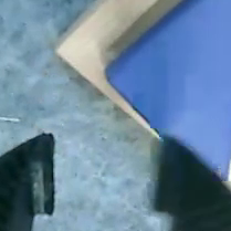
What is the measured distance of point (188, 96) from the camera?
131 millimetres

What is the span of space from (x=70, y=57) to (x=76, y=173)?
0.04 metres

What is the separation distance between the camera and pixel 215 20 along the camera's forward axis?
0.12m

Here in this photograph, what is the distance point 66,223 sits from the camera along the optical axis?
0.546 ft

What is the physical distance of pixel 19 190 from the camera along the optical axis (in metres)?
0.11

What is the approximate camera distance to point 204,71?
128 millimetres

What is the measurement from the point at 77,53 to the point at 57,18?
0.038 feet

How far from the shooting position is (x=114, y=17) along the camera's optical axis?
0.401 feet

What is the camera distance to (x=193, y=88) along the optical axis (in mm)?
130

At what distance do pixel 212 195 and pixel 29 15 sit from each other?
0.213ft

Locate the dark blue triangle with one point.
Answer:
(196, 59)

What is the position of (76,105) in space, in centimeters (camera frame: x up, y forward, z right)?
(0.3, 14.4, -1.1)

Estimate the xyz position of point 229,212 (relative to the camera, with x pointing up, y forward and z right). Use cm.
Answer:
(-1.8, 9.9, 2.2)

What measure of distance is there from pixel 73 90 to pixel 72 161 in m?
0.03

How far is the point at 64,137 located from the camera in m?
0.15
